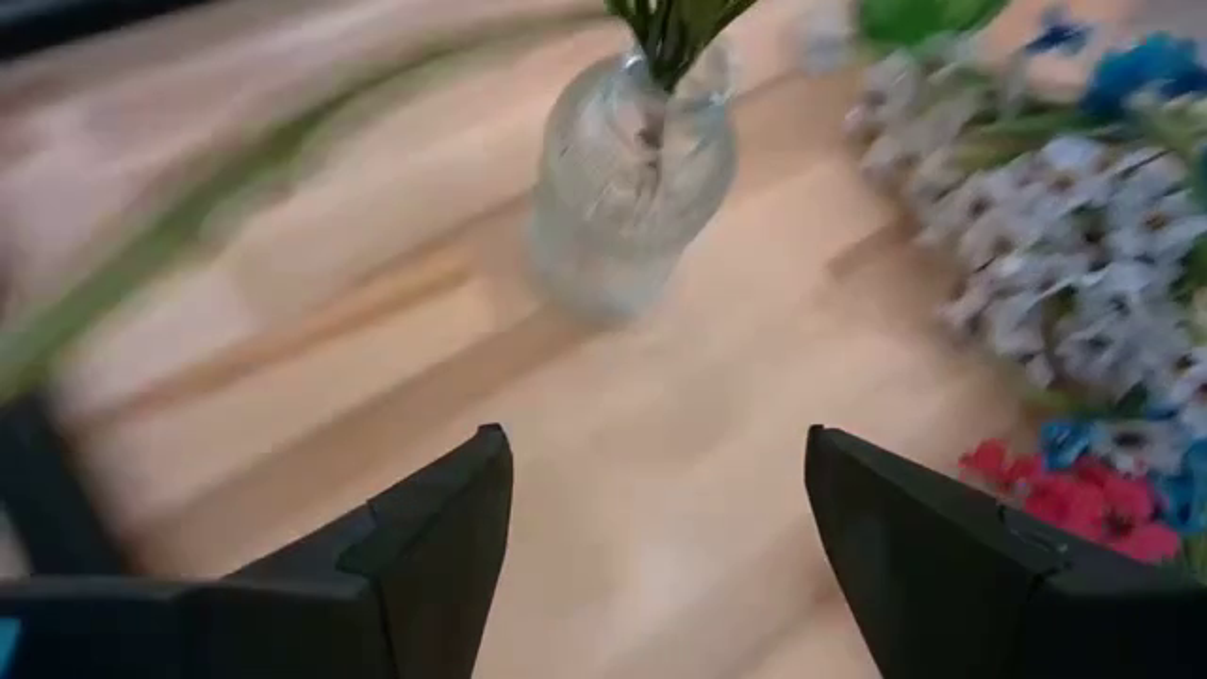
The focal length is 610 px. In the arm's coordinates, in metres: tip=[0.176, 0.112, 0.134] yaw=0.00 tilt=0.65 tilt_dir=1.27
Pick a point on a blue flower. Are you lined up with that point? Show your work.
Blue flower: pixel (1158, 63)
Spot straight below the gripper: (558, 485)
Offset right in the image ≈ 0.288 m
Offset up in the image ≈ 0.202 m
Image right, in the arm's axes = (cos(yaw), sin(yaw)) = (cos(0.00), sin(0.00)) = (1.000, 0.000)
Image up, in the arm's axes = (-sin(yaw), cos(yaw)) = (0.000, 1.000)
Move = offset right × image right + offset up × image up = 0.288 × (1.000, 0.000) + 0.202 × (0.000, 1.000) = (0.288, 0.202) m
Target = tip + move = (0.176, 0.112) + (0.288, 0.202) = (0.464, 0.314) m
Distance to move = √(0.288² + 0.202²) = 0.352 m
Lined up (within 0.02 m)? 0.352 ≥ 0.02, so no
